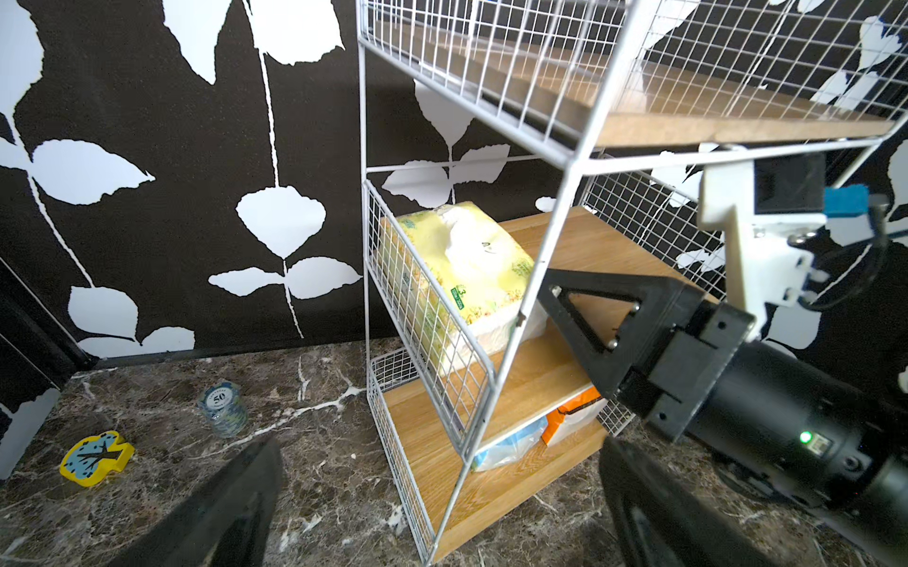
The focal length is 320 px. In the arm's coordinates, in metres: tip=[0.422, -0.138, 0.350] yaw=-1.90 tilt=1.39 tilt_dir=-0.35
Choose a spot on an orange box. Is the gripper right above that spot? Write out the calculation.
Orange box: at (571, 417)
Going straight down, the gripper lands: below the picture
Error right in the picture ≈ 0.189 m
Error up in the picture ≈ 0.167 m
Picture right, in the arm's axes = (cos(yaw), sin(yaw)) = (cos(-1.90), sin(-1.90)) = (-0.323, -0.946)
Picture up, in the arm's axes = (-sin(yaw), cos(yaw)) = (0.946, -0.323)
Move = error right × picture right + error up × picture up = 0.189 × (-0.323, -0.946) + 0.167 × (0.946, -0.323) = (0.097, -0.233) m
Goal = tip + move = (0.422, -0.138) + (0.097, -0.233) = (0.519, -0.371) m
Length of the move = √(0.097² + (-0.233)²) = 0.252 m
Lined up (within 0.02 m)? 0.252 ≥ 0.02, so no
